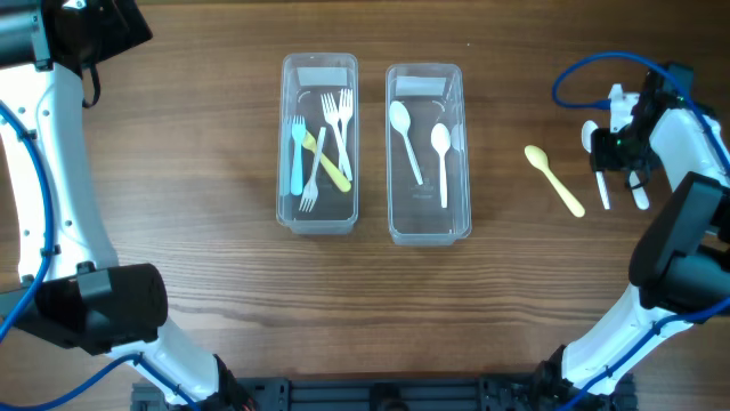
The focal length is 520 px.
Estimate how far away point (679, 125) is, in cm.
61.3
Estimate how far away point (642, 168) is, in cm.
83.3
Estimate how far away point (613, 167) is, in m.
0.834
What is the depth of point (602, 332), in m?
0.617
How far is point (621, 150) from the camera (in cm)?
79.6
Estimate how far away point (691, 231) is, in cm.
48.9
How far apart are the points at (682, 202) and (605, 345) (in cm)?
20.2
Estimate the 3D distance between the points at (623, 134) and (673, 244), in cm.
34.9
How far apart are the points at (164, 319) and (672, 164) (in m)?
0.577
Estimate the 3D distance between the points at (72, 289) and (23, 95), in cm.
17.7
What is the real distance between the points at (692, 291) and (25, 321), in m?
0.593
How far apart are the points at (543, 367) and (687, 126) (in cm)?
35.7
